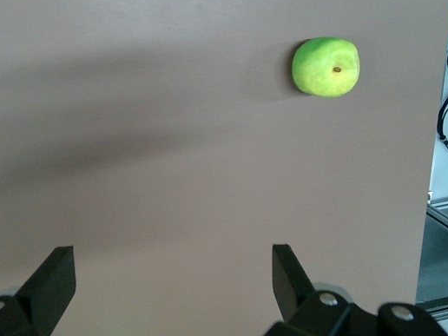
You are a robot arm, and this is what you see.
What's the range from the camera to the green apple? -> 16.2 inches.
Check whether the width of the green apple is under 1.3 inches. Yes or no? -> No.
